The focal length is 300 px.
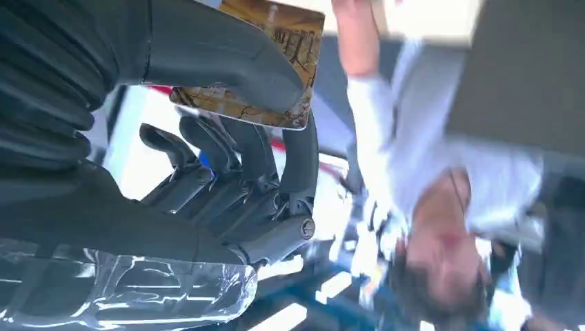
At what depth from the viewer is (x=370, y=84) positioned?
626 millimetres

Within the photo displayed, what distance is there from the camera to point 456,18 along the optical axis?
0.45m

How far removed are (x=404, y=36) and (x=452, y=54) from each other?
151mm

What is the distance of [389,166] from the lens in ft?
2.29

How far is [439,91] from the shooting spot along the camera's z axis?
636 mm

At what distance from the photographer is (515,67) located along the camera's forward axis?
29.8 centimetres

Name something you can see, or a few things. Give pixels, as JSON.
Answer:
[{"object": "card", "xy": [303, 55]}]

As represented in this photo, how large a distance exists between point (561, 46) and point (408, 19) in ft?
0.82

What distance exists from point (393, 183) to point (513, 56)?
42.4cm

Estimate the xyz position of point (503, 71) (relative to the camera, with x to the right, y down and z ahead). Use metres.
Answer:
(0.215, -0.098, 0.302)

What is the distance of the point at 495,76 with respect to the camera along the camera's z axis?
0.996 feet

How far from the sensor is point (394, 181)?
0.69 m

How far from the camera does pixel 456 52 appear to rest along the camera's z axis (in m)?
0.62

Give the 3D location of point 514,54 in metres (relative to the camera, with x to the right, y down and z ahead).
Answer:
(0.225, -0.115, 0.300)

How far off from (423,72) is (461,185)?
260 millimetres
